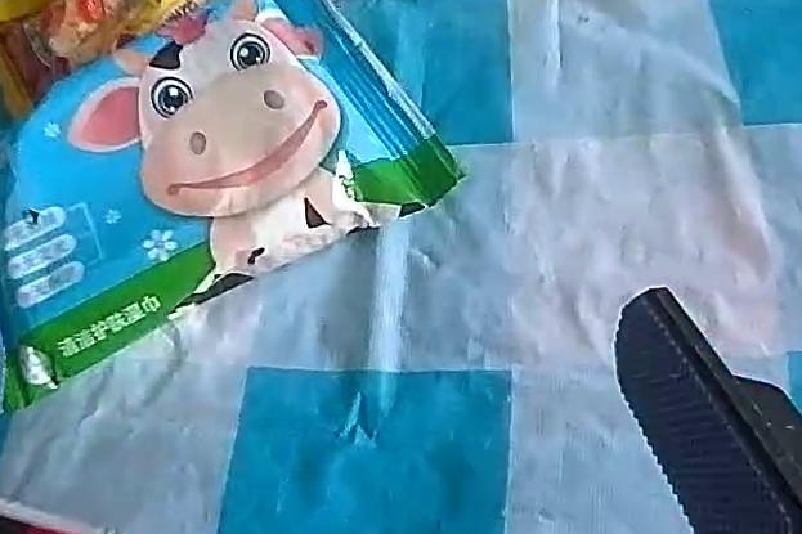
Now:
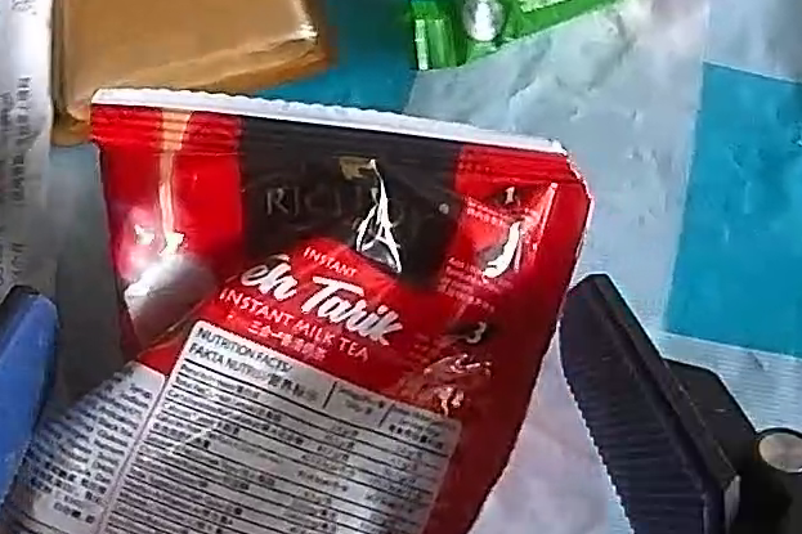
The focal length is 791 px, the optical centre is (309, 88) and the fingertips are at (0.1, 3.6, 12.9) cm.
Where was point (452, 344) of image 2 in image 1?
out of view
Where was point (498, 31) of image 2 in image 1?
[52, 374]
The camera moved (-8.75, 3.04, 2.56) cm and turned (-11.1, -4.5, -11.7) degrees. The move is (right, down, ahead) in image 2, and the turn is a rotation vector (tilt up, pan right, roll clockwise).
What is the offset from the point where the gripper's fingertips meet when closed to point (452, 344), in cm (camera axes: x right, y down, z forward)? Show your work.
In image 1: out of view, so can't triangulate
Depth ≈ 11.0 cm
Right of the camera ≈ 2.1 cm
Down from the camera ≈ 3.7 cm
From the fingertips = (right, down, depth) - fingertips = (2.1, 3.7, 11.0) - (0.1, 3.6, 12.9) = (2.0, 0.1, -1.9) cm
Between the fingers? yes
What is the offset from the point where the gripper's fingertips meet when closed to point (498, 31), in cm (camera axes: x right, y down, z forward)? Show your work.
In image 1: (52, 374)
Lens distortion: too large to triangulate
Depth ≈ 14.6 cm
Right of the camera = (x - centre x) × depth / focal length = (498 - 309) × 14.6 / 791 = 3.5 cm
Down from the camera = (y - centre y) × depth / focal length = (31 - 88) × 14.6 / 791 = -1.1 cm
From the fingertips = (right, down, depth) - fingertips = (3.5, -1.1, 14.6) - (0.1, 3.6, 12.9) = (3.4, -4.7, 1.7) cm
Between the fingers? no
